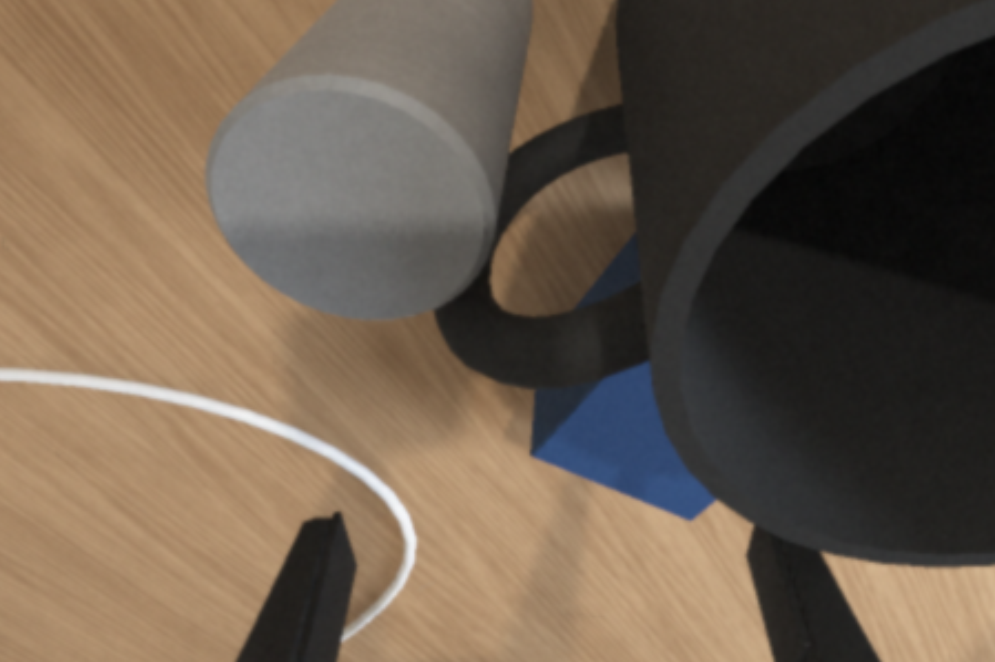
Estimate the straight-line distance from the gripper tips to the cylinder. [centimetres] Number only. 6.9
how far ahead of the gripper tips is the spot at pixel column 355, row 587 along its axis
[centimetres] Number only. 9.3
Which side of the fingers is the mug on, and how far over (centimetres)? Number only. Count right as positive. +6.8
whats the distance gripper tips -> the spot at pixel column 60, row 528
[centimetres] Number only. 25.8
